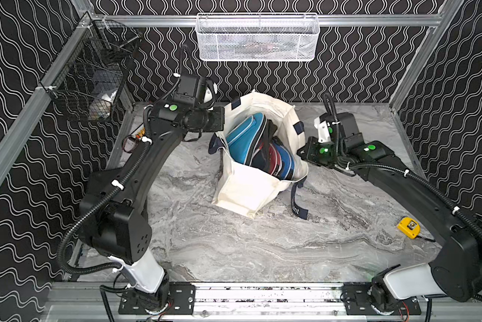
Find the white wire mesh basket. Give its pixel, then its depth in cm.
(258, 36), 129.6 cm
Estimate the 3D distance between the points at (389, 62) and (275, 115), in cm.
54.7
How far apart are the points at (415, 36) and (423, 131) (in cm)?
35.5
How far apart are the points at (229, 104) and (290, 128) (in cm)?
20.8
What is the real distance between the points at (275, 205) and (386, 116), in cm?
64.2
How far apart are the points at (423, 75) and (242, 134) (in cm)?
75.8
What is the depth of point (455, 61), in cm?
90.6
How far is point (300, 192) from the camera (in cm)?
96.8
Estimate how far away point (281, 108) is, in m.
0.890
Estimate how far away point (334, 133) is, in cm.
65.0
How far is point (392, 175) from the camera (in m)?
0.532
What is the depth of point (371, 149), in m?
0.591
